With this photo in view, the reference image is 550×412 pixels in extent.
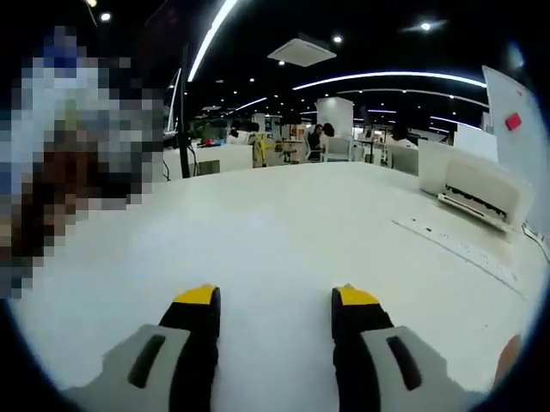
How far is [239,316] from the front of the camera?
104 mm

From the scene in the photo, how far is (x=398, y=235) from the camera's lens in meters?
0.195

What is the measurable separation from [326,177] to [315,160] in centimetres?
324.2

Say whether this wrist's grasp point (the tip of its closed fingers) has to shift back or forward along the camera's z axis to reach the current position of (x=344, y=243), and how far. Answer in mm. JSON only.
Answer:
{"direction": "forward", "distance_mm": 59}

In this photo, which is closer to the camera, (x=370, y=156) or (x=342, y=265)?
(x=342, y=265)

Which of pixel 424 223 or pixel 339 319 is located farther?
pixel 424 223

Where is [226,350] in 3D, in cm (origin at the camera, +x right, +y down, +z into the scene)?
(-2.9, 8.4, 7.9)

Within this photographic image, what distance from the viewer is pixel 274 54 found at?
2.418 meters

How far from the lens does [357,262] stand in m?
0.156

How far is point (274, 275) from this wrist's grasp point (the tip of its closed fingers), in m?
0.020

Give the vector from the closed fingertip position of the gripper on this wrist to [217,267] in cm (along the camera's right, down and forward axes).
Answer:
(-6.3, -0.2, 2.2)

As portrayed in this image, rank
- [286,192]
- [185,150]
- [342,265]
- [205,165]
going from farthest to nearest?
[205,165]
[185,150]
[286,192]
[342,265]

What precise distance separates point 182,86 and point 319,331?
74.2 centimetres

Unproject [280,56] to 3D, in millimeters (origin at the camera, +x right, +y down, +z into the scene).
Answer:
(97, -2846, 2496)

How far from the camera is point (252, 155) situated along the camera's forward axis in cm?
193.6

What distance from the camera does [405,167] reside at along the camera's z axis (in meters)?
1.758

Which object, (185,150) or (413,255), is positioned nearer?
(413,255)

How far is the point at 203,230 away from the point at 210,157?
1740 millimetres

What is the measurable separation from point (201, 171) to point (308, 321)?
1.860 m

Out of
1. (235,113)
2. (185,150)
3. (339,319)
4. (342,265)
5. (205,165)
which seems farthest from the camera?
(235,113)

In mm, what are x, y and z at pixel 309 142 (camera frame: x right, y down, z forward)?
(685, -1300, 3398)

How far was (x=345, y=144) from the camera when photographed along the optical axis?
277.4cm

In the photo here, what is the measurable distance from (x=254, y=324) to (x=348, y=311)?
0.059 m

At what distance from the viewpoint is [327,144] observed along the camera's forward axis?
281.5 cm

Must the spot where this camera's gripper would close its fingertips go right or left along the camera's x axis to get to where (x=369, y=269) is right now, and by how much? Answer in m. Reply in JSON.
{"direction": "right", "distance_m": 0.076}

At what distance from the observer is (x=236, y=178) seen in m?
0.449

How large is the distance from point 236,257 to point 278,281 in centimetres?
4.9
